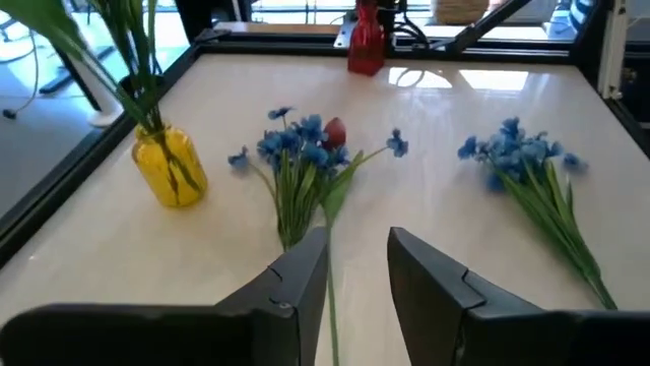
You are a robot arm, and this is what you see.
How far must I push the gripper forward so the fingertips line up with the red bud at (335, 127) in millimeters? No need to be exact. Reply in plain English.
Counting only the direction the gripper points, the red bud at (335, 127) is ahead of the jaw tips by 318 millimeters.
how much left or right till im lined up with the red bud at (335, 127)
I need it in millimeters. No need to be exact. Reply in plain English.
Measured sideways from the fingers, the position of the red bud at (335, 127) is 2 millimeters left.
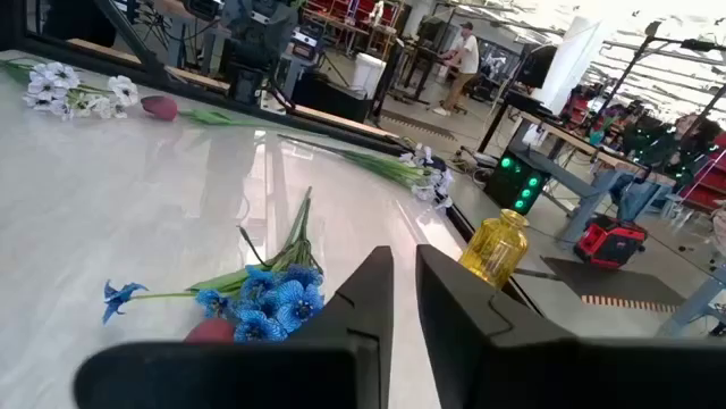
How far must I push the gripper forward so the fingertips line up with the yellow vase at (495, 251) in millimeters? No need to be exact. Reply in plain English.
Counting only the direction the gripper points, the yellow vase at (495, 251) is ahead of the jaw tips by 304 millimeters.
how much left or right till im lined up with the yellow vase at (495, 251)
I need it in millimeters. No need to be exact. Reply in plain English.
Measured sideways from the fingers, the position of the yellow vase at (495, 251) is 150 millimeters right.
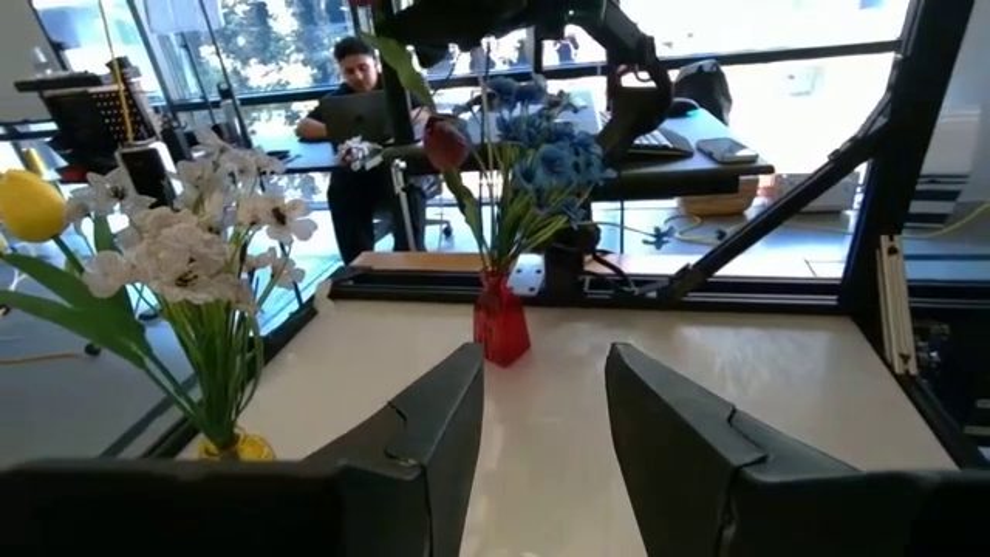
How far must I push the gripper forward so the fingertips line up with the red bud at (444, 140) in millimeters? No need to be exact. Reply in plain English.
Counting only the direction the gripper points, the red bud at (444, 140) is ahead of the jaw tips by 319 millimeters.
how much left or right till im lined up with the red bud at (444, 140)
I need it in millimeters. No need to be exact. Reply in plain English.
Measured sideways from the fingers, the position of the red bud at (444, 140) is 55 millimeters left.
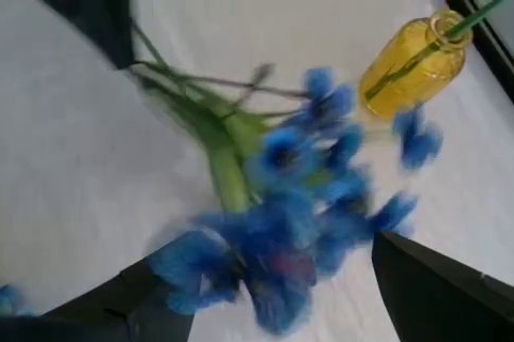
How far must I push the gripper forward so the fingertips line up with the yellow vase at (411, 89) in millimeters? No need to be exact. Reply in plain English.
Counting only the direction the gripper points, the yellow vase at (411, 89) is ahead of the jaw tips by 221 millimeters.
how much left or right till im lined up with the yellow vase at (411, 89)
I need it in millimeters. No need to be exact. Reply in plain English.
Measured sideways from the fingers, the position of the yellow vase at (411, 89) is 128 millimeters right.
